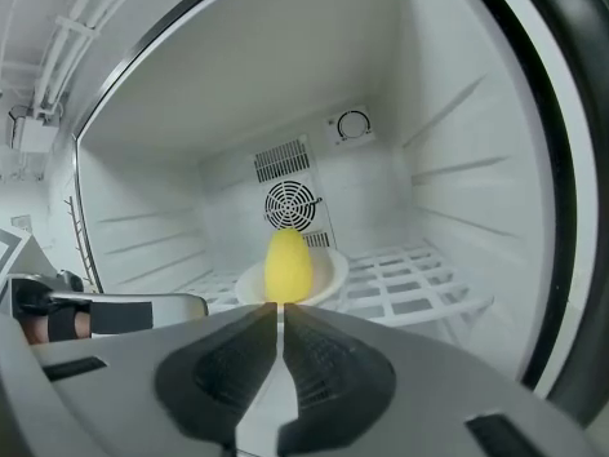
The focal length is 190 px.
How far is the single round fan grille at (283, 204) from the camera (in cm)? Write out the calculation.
Real span ≈ 7.9 cm
Edges: (265, 203), (315, 206)
Span in the image = √((315 - 265)² + (206 - 203)²) = 50 px
Depth = focal length · real span / span in the image = 190 · 7.9 / 50 = 30.0 cm
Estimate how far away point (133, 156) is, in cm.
24.0
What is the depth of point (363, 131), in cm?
25.1
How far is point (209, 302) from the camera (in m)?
0.201
